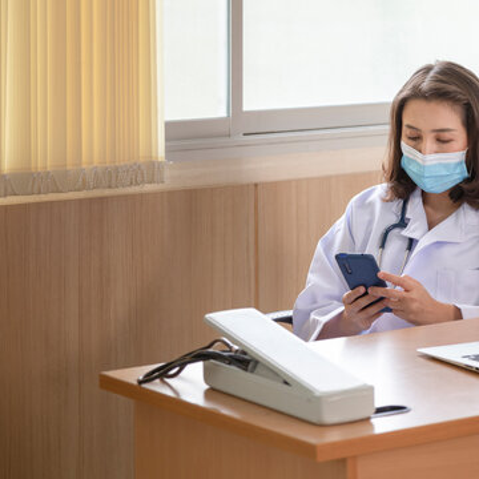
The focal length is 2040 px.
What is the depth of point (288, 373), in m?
3.333
